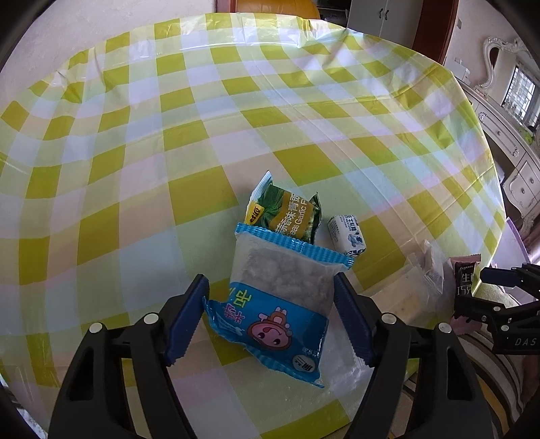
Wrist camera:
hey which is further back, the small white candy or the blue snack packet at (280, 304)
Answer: the small white candy
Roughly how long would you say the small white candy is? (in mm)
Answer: approx. 35 millimetres
